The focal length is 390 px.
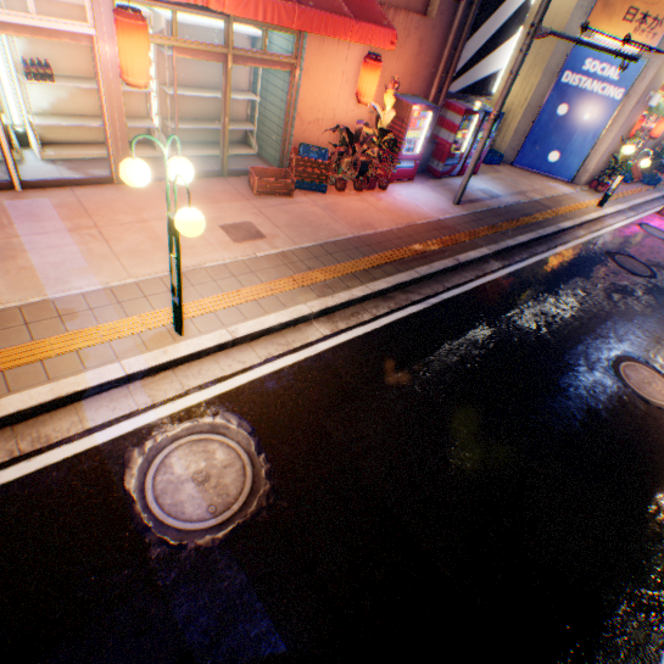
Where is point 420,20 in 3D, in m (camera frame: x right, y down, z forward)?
(2.18, -7.57, 9.40)

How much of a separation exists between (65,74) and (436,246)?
26.8 ft

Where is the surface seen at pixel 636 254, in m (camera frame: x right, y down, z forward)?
(9.96, -2.54, 12.34)

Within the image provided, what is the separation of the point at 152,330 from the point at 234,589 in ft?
10.6

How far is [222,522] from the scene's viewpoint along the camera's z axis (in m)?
3.88

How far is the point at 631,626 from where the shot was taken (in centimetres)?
393

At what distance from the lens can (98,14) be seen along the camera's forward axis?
6.05 m

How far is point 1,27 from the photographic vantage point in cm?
562

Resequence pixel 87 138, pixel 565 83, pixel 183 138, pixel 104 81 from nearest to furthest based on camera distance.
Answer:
pixel 104 81 < pixel 87 138 < pixel 183 138 < pixel 565 83

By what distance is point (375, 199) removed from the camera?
10.2 metres

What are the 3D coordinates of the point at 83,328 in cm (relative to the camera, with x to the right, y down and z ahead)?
(-310, -4, 501)

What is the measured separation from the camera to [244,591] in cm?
350

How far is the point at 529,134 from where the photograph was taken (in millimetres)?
15014

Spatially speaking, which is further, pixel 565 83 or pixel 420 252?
pixel 565 83

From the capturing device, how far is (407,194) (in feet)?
36.0

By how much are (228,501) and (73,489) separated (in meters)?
1.45

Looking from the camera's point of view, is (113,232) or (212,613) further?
(113,232)

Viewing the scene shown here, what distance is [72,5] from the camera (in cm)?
710

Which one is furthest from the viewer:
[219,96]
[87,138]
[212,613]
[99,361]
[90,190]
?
[219,96]

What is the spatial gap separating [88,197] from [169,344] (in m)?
4.03

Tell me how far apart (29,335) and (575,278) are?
11.3 meters

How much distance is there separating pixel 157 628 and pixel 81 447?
75.7 inches
